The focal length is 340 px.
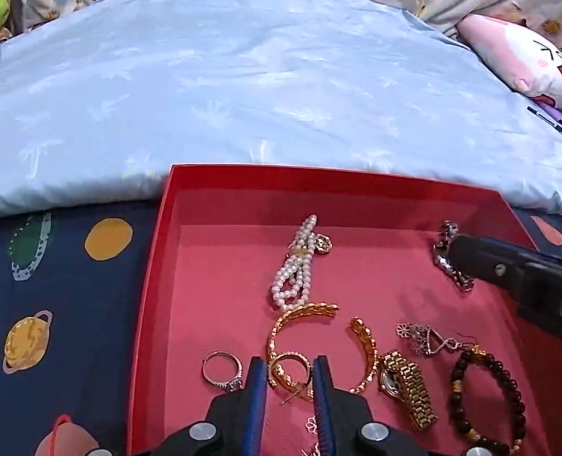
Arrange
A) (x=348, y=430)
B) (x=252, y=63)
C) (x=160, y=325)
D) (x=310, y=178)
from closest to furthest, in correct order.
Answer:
1. (x=348, y=430)
2. (x=160, y=325)
3. (x=310, y=178)
4. (x=252, y=63)

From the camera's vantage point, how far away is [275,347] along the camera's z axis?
0.171 m

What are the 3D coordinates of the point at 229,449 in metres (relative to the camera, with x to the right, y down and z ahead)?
(-0.013, 0.051, 0.068)

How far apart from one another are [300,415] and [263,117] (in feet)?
0.742

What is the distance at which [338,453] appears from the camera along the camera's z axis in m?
0.065

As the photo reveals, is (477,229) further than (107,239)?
Yes

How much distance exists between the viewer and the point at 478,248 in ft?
0.473

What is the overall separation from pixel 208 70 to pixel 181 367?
30.9 centimetres

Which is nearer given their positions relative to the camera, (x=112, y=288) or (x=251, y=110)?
(x=112, y=288)

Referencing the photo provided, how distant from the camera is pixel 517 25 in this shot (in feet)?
2.301

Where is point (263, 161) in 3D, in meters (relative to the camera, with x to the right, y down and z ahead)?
(-0.011, -0.045, 0.229)

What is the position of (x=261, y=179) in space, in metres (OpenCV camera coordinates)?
(-0.012, -0.030, 0.209)

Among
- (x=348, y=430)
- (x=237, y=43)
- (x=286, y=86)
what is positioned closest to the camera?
(x=348, y=430)

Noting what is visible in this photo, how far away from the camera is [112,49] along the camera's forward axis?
0.398 metres

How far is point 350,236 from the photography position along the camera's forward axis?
0.237 metres

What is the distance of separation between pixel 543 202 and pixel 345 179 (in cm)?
26.0

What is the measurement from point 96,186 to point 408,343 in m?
0.223

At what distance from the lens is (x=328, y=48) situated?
0.489 meters

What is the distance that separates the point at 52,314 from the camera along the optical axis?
0.168 m

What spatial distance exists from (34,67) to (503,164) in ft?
1.989

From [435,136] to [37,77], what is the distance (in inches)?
18.37

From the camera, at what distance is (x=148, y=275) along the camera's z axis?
5.39 inches

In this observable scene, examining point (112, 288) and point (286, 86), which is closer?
point (112, 288)
